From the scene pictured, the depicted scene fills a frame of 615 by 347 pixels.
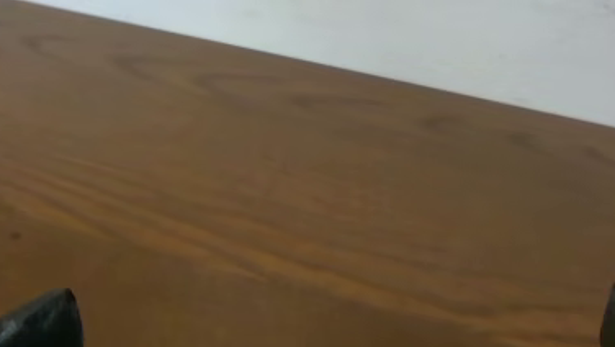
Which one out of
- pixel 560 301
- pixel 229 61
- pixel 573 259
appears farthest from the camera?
pixel 229 61

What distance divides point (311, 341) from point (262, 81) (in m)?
0.330

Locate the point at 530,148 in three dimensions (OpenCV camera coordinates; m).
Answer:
(0.219, -0.025, 0.508)

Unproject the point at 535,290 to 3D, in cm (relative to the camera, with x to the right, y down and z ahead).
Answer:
(15.1, 7.7, 34.8)

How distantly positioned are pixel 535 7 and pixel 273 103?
0.922 ft

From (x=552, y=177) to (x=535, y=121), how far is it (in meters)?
0.112

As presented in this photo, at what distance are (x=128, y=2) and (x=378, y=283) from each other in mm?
485

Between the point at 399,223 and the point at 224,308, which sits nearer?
the point at 224,308

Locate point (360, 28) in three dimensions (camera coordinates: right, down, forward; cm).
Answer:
(5.9, -16.0, 57.6)

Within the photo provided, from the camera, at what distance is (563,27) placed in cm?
51.4

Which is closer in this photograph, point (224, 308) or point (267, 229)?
point (224, 308)

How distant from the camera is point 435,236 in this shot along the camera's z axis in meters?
0.382

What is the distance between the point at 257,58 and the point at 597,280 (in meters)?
0.416

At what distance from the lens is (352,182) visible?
429mm

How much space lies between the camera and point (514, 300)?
0.337m

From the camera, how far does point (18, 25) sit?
0.616 m

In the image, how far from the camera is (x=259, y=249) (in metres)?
0.353

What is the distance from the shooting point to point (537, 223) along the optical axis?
0.408 metres

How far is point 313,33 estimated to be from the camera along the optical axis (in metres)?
0.595

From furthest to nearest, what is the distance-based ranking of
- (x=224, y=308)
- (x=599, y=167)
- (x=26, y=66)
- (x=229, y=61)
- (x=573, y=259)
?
(x=229, y=61) > (x=26, y=66) > (x=599, y=167) > (x=573, y=259) > (x=224, y=308)

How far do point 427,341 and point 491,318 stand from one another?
4.8 cm

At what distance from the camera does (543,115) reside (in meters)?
0.571
